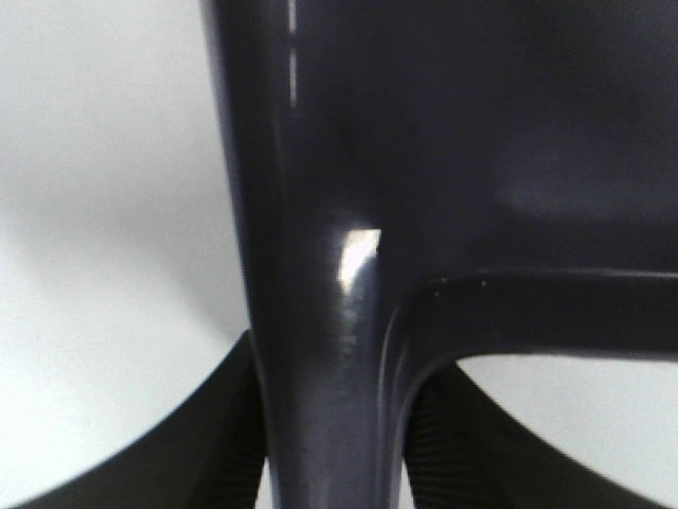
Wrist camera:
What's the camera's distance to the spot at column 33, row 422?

14 cm

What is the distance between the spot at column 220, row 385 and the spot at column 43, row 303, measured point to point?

6 cm

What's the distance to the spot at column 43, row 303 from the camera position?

12 cm

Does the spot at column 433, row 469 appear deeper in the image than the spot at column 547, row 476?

yes

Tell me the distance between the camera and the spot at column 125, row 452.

7 cm

